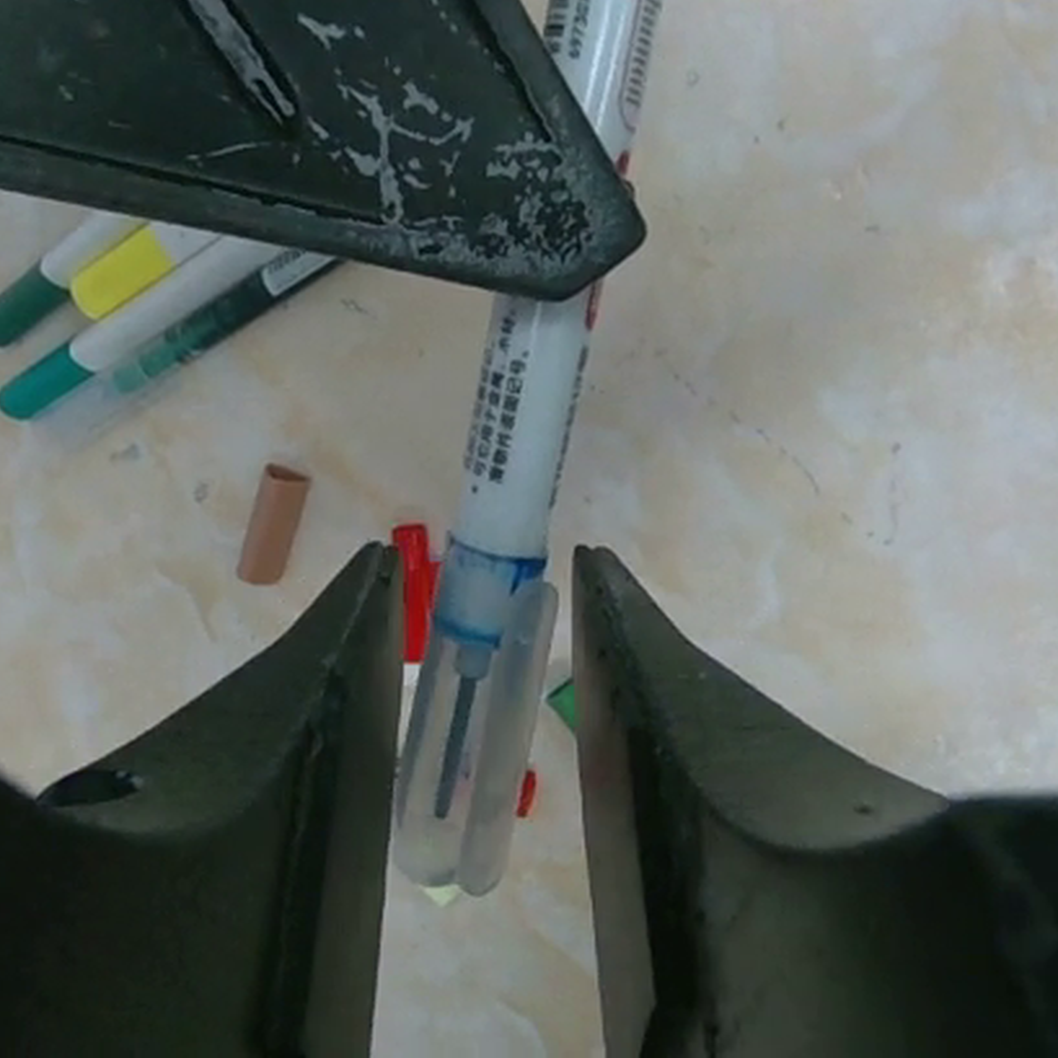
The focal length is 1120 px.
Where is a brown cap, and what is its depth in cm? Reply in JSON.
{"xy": [275, 513], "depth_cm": 28.9}
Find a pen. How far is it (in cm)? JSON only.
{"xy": [466, 746], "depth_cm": 12.6}
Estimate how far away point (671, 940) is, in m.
0.07
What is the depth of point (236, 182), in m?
0.10
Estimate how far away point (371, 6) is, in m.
0.10
